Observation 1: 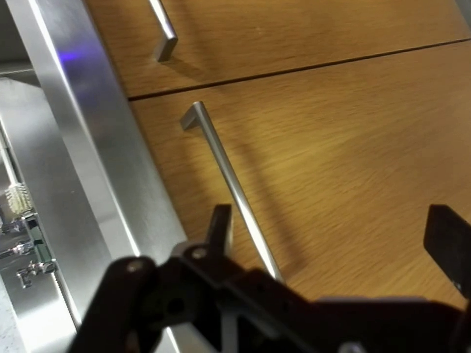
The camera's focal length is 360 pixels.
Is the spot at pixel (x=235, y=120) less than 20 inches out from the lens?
yep
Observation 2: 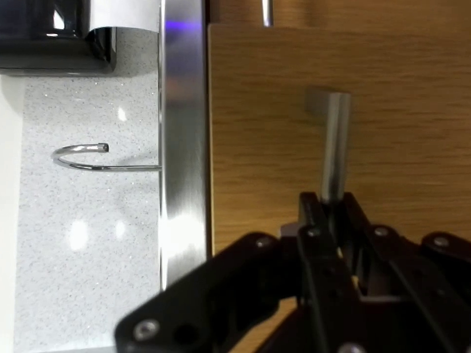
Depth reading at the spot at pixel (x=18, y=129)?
39.8 inches
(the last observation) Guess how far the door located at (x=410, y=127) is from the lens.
7.7 inches
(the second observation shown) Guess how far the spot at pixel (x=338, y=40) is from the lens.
7.4 inches
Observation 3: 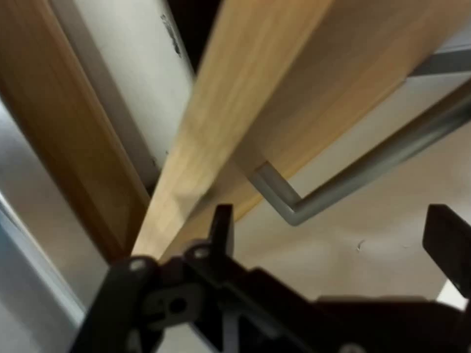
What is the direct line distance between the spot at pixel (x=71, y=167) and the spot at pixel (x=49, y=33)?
4.2 inches
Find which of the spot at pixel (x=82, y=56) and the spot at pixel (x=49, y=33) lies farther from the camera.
the spot at pixel (x=82, y=56)
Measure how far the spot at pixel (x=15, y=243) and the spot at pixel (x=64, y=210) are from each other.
15.7 inches
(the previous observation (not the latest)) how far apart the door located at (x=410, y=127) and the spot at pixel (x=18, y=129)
41.9 inches
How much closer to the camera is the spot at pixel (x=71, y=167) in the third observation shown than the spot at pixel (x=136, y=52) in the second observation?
30.2 inches
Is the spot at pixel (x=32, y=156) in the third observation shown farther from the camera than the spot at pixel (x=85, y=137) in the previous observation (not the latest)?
nope
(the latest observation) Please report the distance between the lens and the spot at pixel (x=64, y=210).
11.3 inches
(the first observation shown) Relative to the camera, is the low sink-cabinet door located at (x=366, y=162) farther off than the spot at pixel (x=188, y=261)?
yep
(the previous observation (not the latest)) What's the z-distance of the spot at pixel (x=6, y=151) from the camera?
39.5 inches
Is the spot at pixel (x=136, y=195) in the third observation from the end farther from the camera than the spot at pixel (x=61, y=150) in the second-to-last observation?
nope
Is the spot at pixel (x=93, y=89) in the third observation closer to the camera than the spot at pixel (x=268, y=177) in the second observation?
nope
